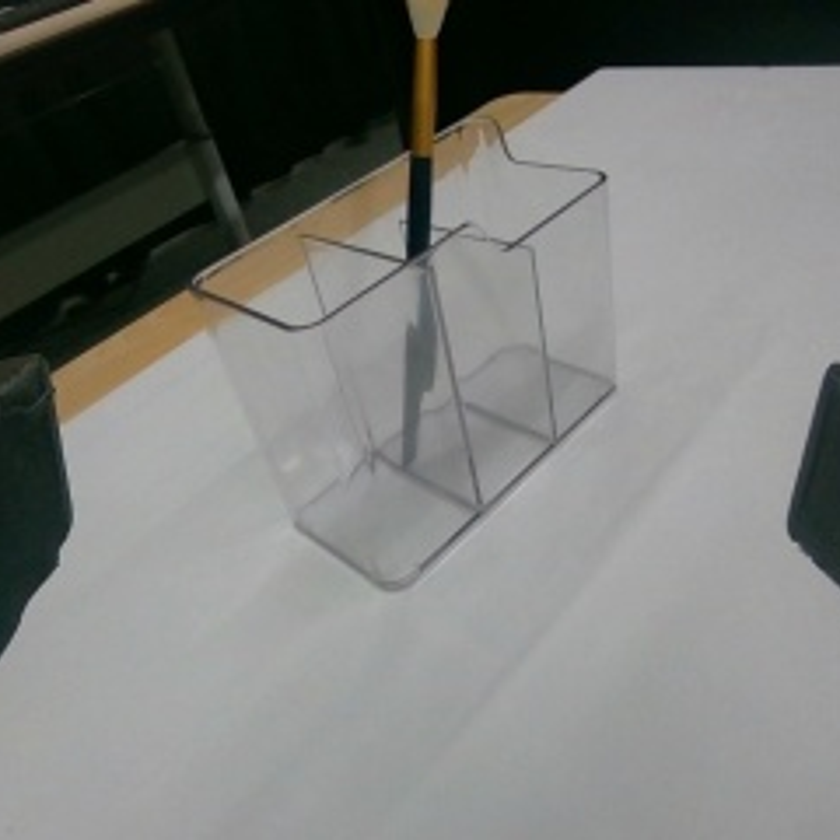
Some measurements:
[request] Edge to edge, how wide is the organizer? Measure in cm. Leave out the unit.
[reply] 13
